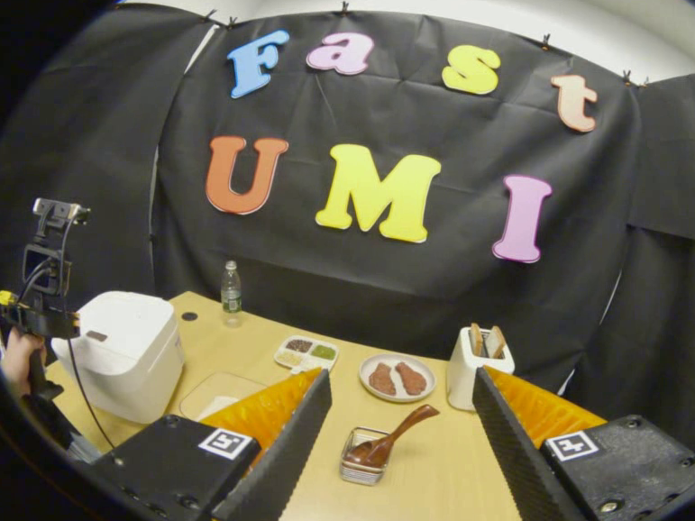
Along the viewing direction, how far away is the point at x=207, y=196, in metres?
around 0.959 m
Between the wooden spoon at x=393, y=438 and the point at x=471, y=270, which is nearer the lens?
the wooden spoon at x=393, y=438
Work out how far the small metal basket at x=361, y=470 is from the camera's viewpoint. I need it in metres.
around 0.343 m
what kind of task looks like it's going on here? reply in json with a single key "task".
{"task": "handling food and kitchen items on a table with grippers"}
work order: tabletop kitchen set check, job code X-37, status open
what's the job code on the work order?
X-37
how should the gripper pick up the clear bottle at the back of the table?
grip it gently around the middle and keep it upright so it doesn't tip or get crushed.
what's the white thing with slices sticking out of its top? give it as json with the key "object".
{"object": "toaster"}
